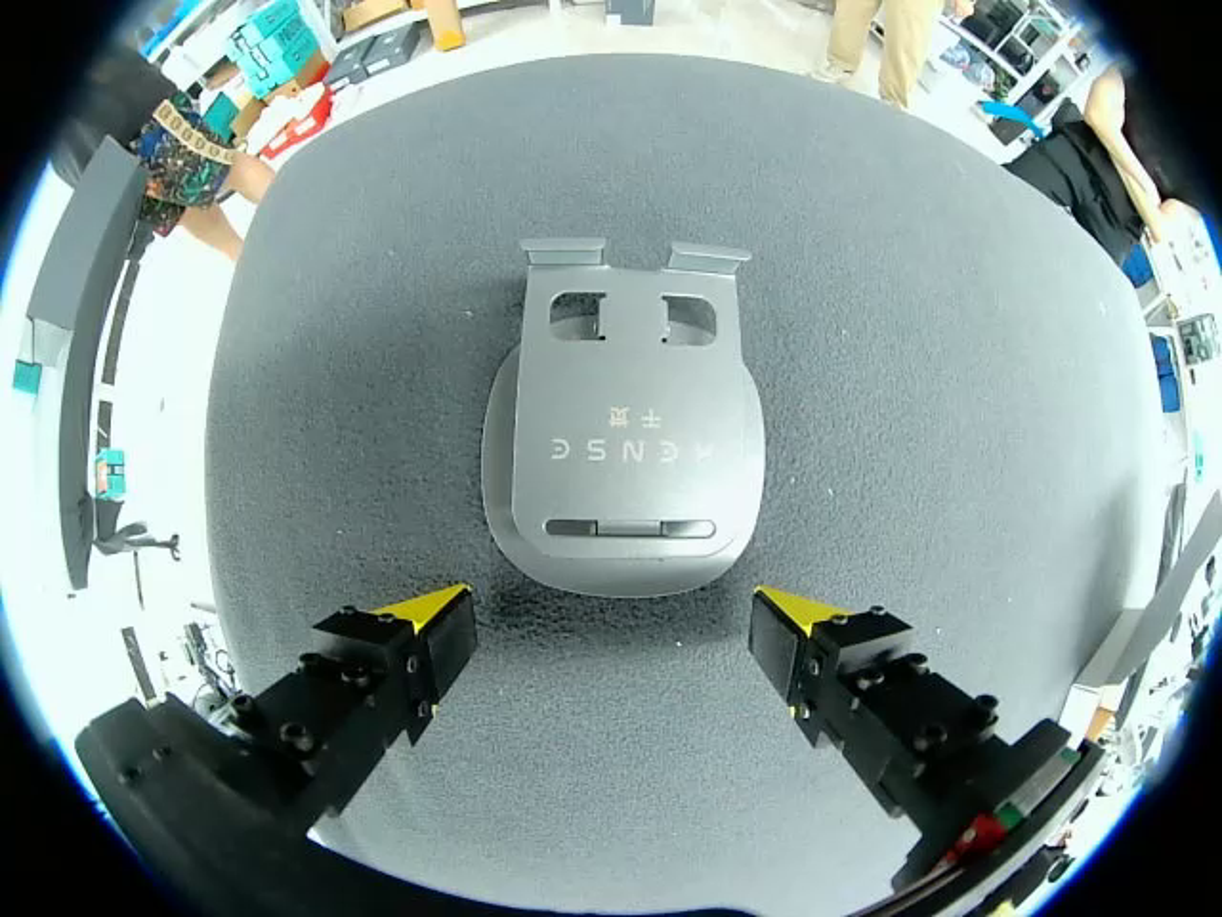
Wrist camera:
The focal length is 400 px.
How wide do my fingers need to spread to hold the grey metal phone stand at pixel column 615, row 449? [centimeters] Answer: 8.4
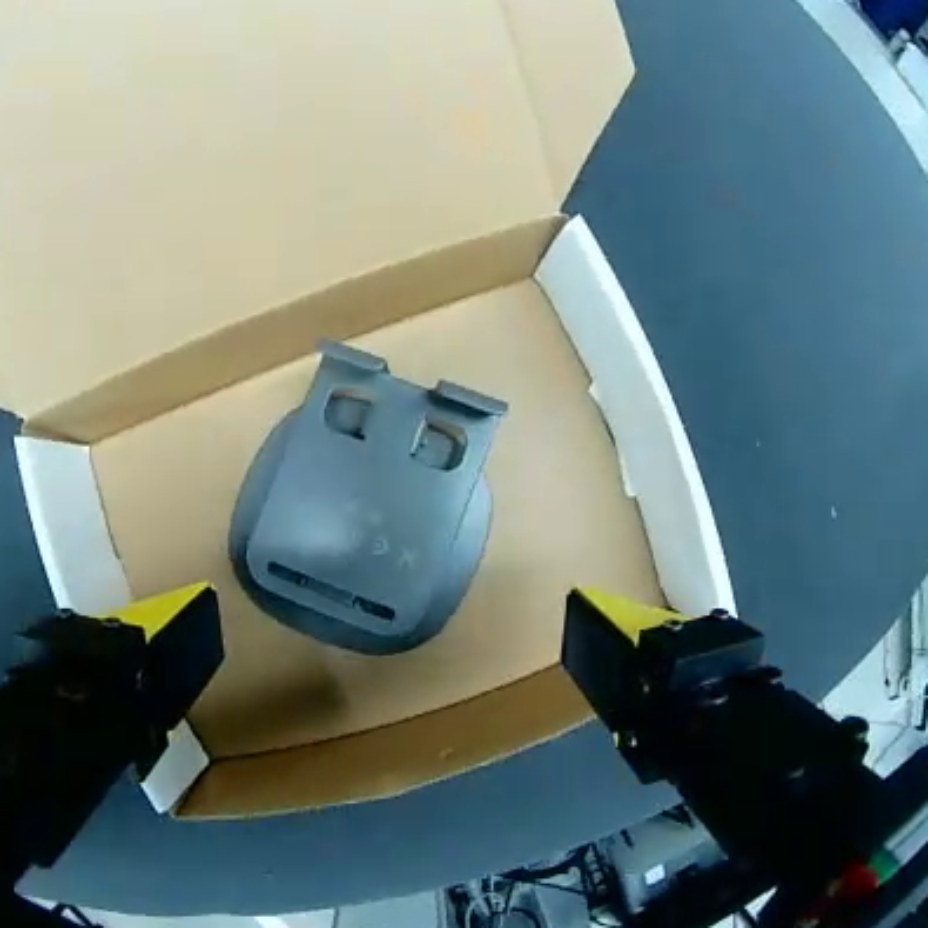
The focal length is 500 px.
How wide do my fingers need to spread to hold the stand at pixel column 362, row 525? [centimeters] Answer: 8.2
